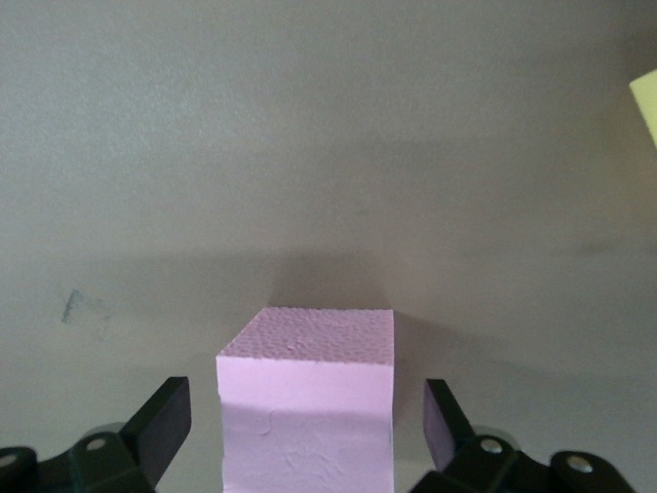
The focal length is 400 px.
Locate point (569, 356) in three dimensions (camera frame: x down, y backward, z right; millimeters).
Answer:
(46, -170, 102)

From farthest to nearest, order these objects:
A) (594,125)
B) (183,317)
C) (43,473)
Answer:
(183,317) > (594,125) > (43,473)

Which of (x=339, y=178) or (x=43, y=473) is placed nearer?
(x=43, y=473)

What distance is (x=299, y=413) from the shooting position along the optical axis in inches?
4.85

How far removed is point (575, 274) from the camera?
165mm

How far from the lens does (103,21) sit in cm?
17.4

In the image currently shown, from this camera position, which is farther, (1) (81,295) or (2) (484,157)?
(1) (81,295)

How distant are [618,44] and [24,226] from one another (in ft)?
0.90

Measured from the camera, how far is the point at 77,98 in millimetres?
182

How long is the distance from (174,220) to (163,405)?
88mm

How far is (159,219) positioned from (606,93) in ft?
0.64

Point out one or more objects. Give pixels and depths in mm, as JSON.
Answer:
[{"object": "pink block", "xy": [307, 407], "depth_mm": 122}]

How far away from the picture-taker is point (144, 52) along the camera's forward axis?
0.17 metres

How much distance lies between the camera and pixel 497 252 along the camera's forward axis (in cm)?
16.7

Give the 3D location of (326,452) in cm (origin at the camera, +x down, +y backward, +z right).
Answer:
(6.3, -12.4, -0.1)

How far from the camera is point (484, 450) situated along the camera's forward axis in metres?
0.10

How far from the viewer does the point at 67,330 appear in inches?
7.99

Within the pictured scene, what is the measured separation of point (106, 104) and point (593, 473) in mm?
221
